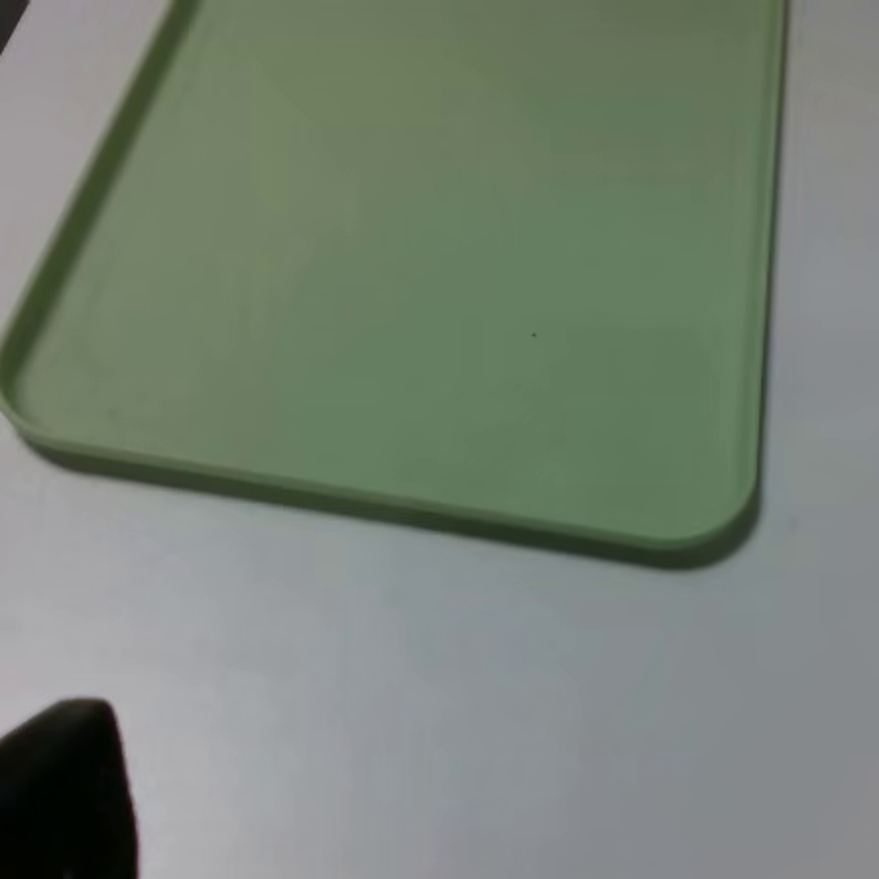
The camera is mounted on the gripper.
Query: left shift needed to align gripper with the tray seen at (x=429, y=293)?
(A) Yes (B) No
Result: (A)
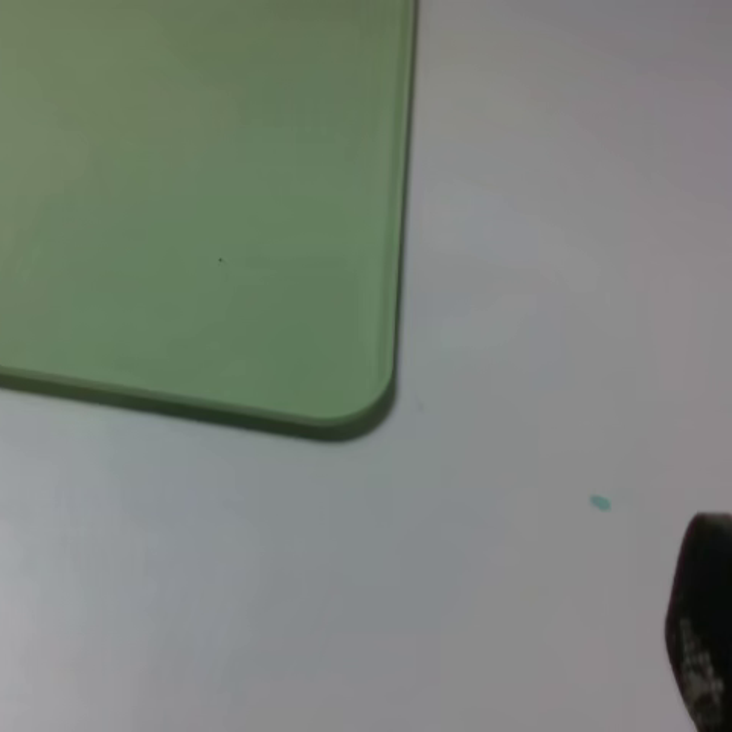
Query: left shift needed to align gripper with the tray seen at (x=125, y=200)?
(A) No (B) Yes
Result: (B)
